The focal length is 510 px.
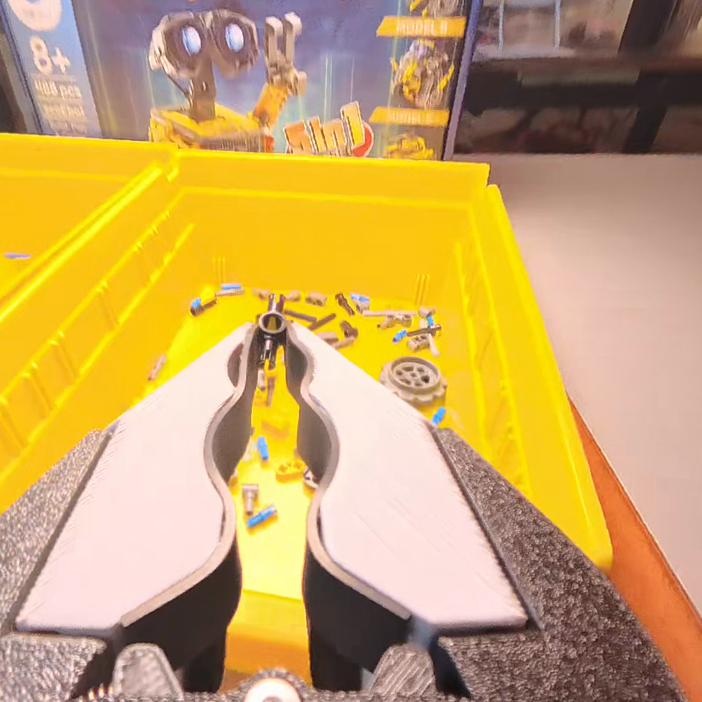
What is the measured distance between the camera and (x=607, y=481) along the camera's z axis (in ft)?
0.666

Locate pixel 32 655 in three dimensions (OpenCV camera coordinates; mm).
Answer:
(-37, 35, 53)

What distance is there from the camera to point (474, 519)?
8.0 cm

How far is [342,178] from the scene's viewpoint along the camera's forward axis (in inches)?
13.87

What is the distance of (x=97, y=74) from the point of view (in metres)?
0.349

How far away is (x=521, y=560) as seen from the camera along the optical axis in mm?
74

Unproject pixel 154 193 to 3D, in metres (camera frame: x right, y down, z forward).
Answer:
(-0.128, -0.100, 0.317)

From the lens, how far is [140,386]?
300 mm

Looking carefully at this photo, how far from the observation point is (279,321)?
139mm

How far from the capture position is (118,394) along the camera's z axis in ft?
0.903

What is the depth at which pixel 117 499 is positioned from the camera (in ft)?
0.244
